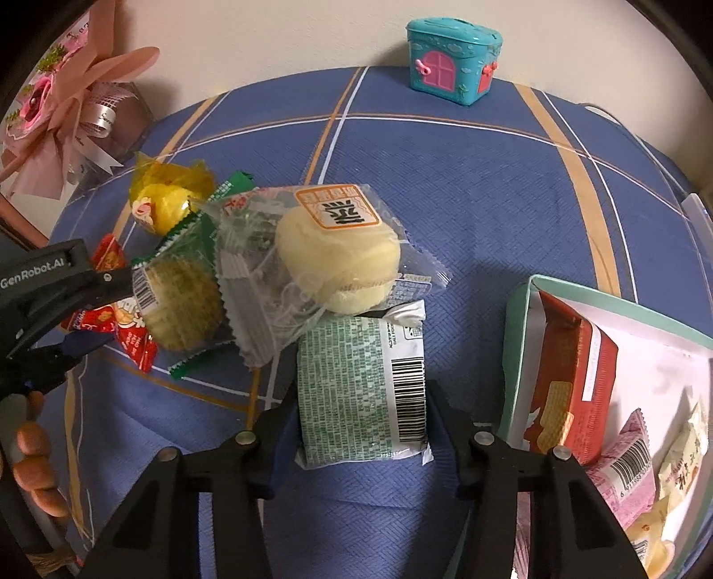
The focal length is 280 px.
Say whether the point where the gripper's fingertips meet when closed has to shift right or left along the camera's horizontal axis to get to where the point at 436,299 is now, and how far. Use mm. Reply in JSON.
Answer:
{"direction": "right", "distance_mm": 37}

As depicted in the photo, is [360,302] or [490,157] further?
[490,157]

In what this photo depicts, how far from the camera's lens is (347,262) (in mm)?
95

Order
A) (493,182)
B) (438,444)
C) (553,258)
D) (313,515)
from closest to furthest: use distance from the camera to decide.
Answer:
(438,444), (313,515), (553,258), (493,182)

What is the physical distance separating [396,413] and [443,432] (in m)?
0.021

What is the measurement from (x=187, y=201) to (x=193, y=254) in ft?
0.183

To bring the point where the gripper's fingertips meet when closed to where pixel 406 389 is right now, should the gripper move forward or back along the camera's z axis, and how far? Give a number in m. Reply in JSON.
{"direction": "back", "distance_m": 0.031}

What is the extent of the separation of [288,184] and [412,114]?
12.7 cm

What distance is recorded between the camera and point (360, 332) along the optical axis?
0.105 metres

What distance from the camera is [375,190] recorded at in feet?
0.525

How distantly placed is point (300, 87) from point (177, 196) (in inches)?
8.43

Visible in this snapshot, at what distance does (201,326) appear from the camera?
0.120m

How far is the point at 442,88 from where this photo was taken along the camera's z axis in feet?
0.620

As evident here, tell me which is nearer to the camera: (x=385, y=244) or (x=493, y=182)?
(x=385, y=244)

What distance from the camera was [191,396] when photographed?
0.132 meters

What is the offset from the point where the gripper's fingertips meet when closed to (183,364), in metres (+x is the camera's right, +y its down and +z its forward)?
(-0.108, -0.006, 0.009)

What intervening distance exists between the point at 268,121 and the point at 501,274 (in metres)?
0.246

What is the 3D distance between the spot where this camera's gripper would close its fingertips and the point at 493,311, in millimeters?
76

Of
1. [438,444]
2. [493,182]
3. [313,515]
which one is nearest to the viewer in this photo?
[438,444]

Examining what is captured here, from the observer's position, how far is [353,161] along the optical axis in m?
0.171

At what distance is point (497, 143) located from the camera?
169mm

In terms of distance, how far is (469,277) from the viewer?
0.136 metres

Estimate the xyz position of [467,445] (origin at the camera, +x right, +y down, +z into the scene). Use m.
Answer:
(0.033, 0.041, 0.073)

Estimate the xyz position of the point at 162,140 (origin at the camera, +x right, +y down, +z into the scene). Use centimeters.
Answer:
(-27.7, -24.3, 24.8)

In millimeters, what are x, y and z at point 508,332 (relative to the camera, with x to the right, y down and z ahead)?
(70, 9, 118)

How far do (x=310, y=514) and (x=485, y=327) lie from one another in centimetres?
12.8

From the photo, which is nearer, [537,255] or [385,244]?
[385,244]
